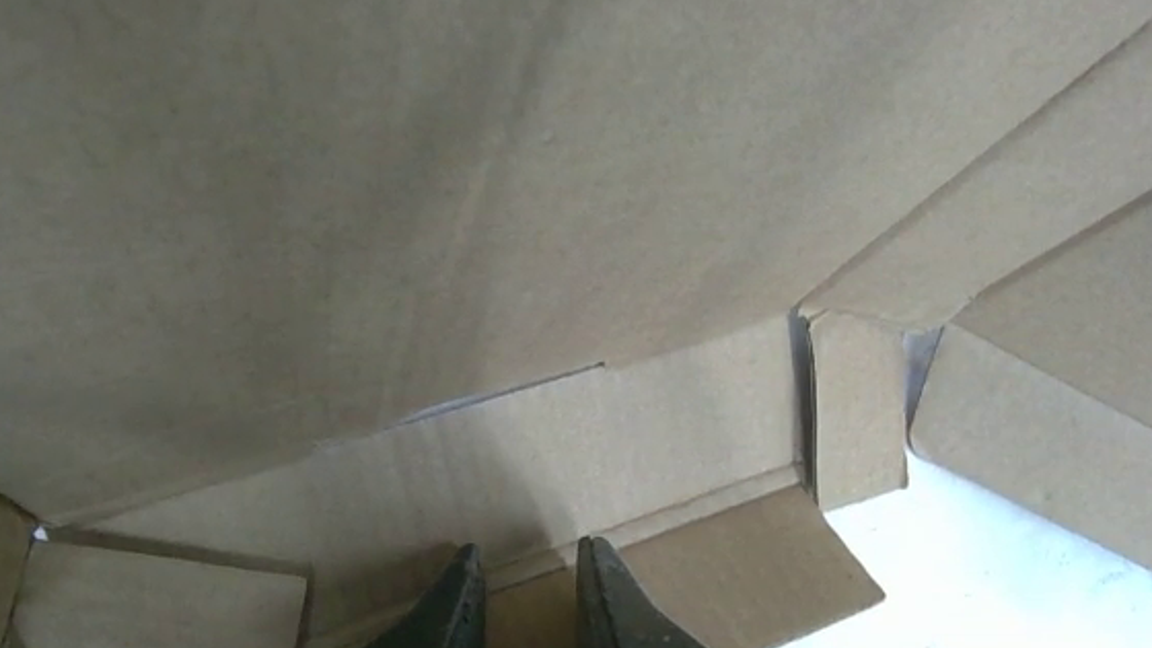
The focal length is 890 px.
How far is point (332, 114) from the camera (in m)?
0.070
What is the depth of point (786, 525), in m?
0.170
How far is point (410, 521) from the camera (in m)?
0.151
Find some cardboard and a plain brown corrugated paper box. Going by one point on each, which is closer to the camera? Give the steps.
Cardboard: pixel (136, 624), depth ≈ 13.7 cm
Plain brown corrugated paper box: pixel (324, 268), depth ≈ 9.1 cm
Depths: 9.1 < 13.7
Closer: plain brown corrugated paper box
